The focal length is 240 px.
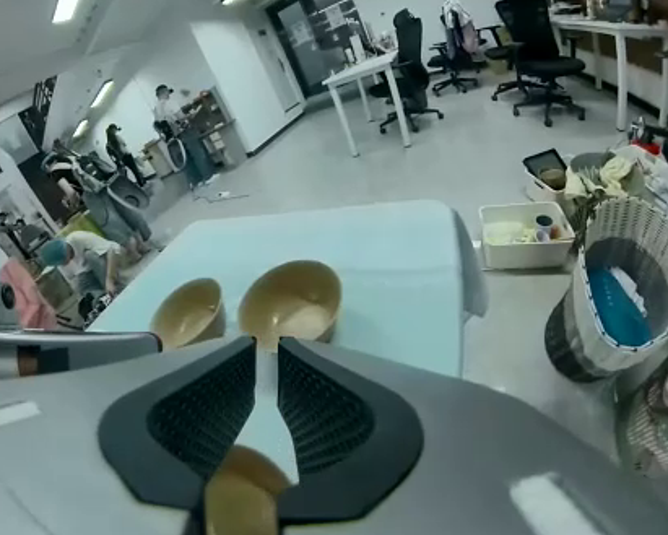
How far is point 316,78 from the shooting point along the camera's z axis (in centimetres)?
430.8

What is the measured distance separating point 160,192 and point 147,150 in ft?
3.294

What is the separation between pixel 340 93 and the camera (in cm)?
430.9

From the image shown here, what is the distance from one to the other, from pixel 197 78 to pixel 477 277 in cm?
416.5

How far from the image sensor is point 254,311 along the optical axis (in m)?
0.276

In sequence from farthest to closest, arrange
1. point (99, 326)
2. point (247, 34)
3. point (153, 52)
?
point (247, 34) > point (153, 52) > point (99, 326)

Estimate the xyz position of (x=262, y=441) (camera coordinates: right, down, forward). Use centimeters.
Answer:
(-5.6, 16.2, 20.3)

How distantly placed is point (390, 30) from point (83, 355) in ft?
17.891

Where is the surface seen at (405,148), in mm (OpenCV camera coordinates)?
(656, -989, 1999)

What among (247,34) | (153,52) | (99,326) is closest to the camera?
(99,326)

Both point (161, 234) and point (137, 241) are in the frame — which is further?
point (161, 234)

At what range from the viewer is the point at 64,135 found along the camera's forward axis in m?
2.981

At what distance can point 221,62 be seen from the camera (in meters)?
2.602

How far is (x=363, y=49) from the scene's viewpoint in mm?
2219

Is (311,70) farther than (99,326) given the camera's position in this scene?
Yes

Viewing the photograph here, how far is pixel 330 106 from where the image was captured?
14.184 ft

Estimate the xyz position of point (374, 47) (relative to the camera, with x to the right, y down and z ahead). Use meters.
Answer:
(0.622, -2.435, 2.194)

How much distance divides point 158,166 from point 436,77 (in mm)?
5431

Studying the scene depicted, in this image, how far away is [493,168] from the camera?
144.9cm

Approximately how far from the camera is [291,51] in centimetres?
389.1

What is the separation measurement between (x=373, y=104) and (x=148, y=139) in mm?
4296

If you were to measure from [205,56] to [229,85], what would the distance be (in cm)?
58.3

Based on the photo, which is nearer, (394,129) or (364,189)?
(364,189)
